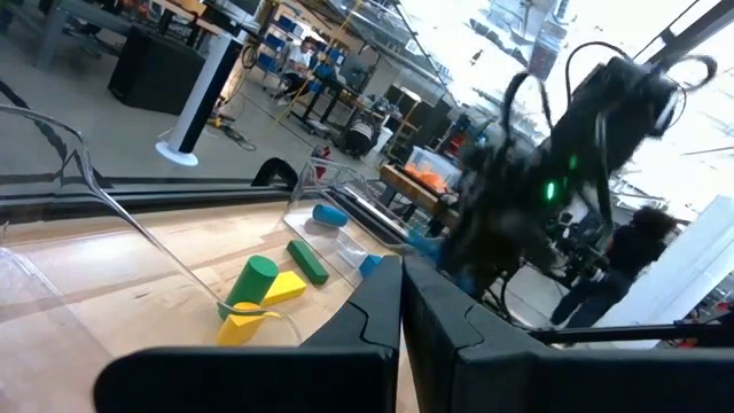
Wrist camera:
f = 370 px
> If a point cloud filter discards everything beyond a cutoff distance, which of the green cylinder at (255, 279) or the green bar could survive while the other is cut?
the green cylinder
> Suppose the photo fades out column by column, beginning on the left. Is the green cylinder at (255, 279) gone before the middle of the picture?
yes
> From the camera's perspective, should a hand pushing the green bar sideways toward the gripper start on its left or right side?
left
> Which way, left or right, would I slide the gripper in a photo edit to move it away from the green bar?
right
